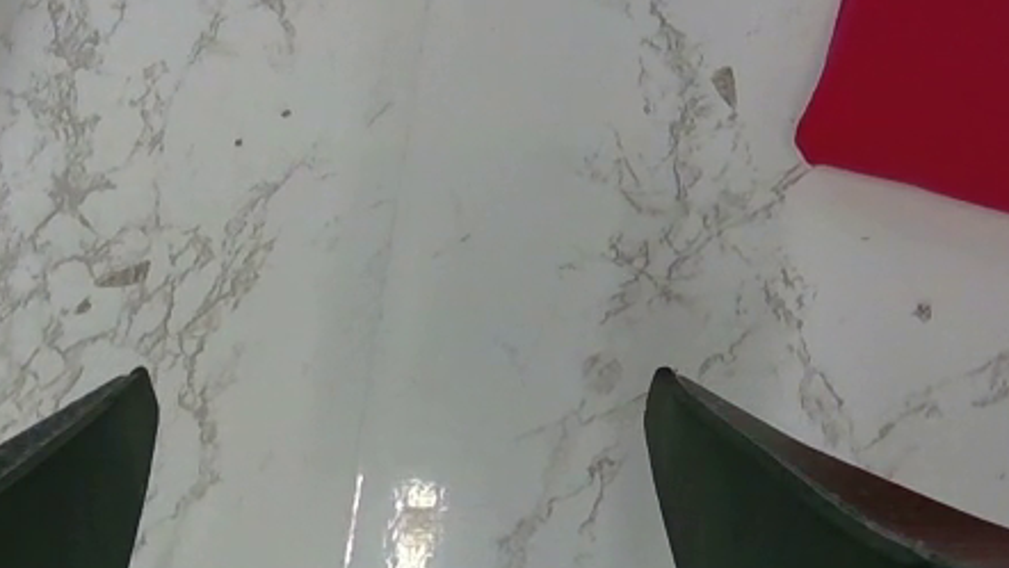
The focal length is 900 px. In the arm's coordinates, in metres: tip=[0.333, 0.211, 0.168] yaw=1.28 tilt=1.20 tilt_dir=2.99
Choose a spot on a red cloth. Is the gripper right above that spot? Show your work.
Red cloth: pixel (985, 69)
Going straight down, the gripper lands at: (557, 475)
Error right in the picture ≈ 0.133 m
Error up in the picture ≈ 0.106 m
Picture right, in the arm's axes = (cos(yaw), sin(yaw)) = (cos(1.28), sin(1.28)) = (0.287, 0.958)
Picture up, in the arm's axes = (-sin(yaw), cos(yaw)) = (-0.958, 0.287)
Move = error right * picture right + error up * picture up = 0.133 * (0.287, 0.958) + 0.106 * (-0.958, 0.287) = (-0.063, 0.158) m
New position = tip + move = (0.333, 0.211) + (-0.063, 0.158) = (0.270, 0.369) m
Distance to move = sqrt((-0.063)^2 + 0.158^2) = 0.170 m
Lined up (within 0.02 m)? 0.170 >= 0.02, so no
